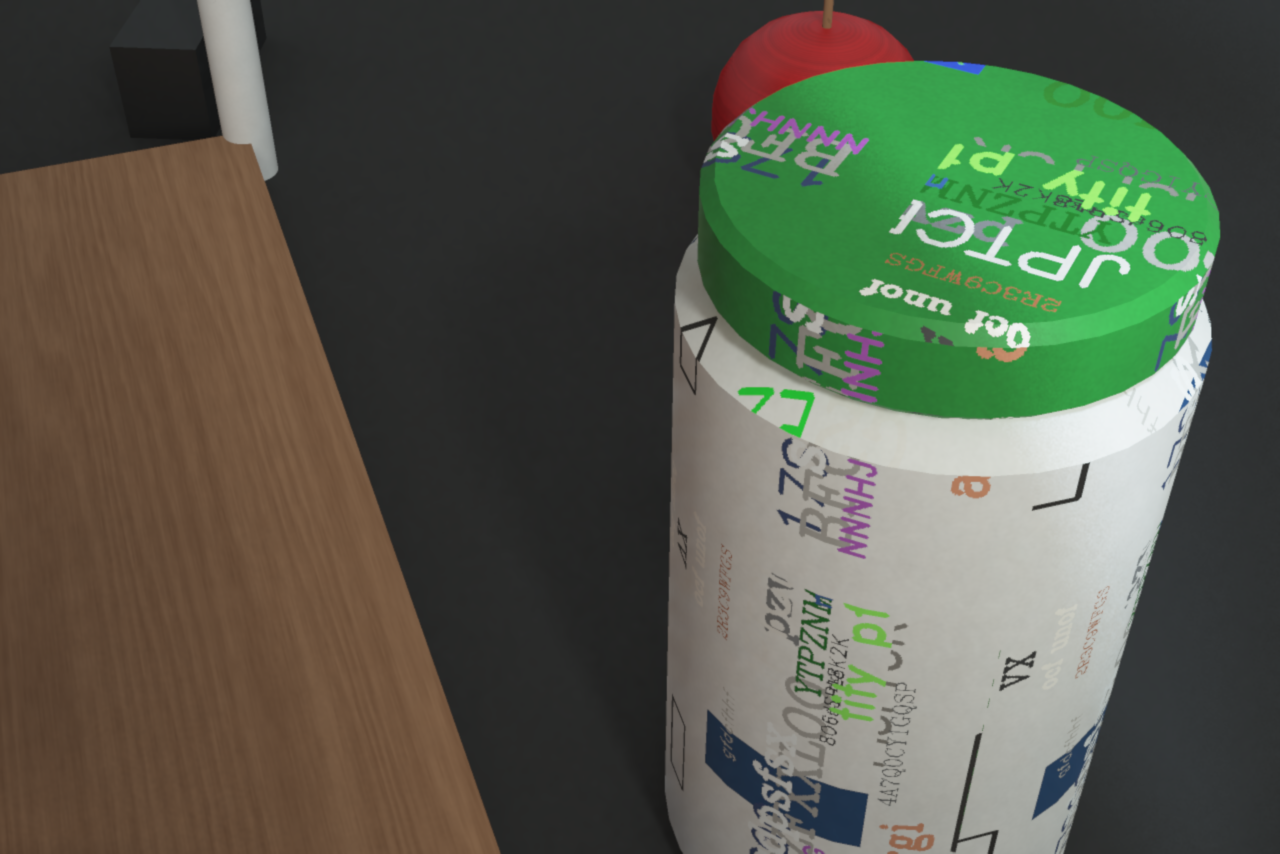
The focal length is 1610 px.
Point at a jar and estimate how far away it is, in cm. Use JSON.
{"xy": [920, 455], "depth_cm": 20.3}
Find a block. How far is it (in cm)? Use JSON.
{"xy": [169, 70], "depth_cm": 47.9}
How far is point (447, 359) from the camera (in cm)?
41.3
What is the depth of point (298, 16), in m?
0.557
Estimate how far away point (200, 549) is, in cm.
34.2
